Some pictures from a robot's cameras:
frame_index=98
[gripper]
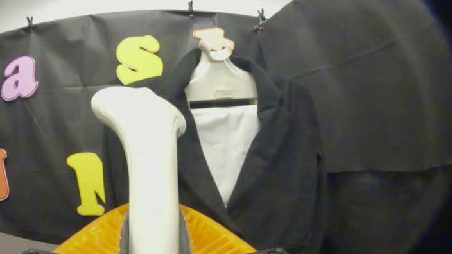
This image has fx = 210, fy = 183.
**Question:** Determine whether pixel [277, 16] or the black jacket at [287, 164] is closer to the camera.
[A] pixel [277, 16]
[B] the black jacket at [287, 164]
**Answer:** B

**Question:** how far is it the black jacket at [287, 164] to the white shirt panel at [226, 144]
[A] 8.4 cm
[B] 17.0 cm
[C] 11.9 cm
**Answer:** C

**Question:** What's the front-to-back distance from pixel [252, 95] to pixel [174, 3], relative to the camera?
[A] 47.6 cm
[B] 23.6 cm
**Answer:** A

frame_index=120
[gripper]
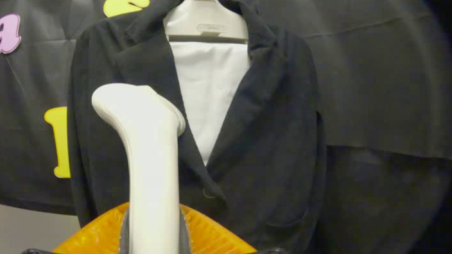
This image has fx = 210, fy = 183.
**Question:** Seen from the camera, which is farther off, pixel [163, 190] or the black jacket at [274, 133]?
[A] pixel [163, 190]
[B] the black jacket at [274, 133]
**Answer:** B

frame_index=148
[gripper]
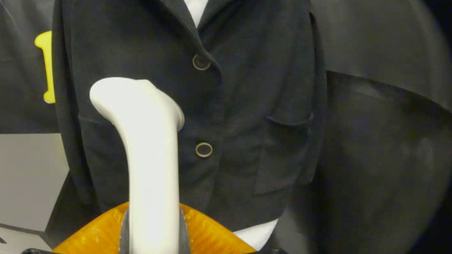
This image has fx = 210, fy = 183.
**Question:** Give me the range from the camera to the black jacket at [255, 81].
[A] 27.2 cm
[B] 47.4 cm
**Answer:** A

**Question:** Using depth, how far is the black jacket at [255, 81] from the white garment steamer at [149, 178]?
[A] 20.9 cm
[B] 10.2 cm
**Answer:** A

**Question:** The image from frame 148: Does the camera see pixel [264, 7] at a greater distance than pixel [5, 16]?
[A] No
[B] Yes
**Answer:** A

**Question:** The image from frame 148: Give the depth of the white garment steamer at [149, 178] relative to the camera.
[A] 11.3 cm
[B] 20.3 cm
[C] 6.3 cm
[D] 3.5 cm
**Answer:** A

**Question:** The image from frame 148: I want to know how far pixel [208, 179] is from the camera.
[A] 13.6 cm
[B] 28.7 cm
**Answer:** B

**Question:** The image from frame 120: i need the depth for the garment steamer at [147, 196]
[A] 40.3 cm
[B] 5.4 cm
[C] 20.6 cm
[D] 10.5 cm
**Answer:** D

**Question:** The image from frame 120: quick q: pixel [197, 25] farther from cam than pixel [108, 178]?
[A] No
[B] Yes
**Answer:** B

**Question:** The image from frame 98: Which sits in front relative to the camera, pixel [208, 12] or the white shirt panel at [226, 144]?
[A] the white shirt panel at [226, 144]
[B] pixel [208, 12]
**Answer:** A

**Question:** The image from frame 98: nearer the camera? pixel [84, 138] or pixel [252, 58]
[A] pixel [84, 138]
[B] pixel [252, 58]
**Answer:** A

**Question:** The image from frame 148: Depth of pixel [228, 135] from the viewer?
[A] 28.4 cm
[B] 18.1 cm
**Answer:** A

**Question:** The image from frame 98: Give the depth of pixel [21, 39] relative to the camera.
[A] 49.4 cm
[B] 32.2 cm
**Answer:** A

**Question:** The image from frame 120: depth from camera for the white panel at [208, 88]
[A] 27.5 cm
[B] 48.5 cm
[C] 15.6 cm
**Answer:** A

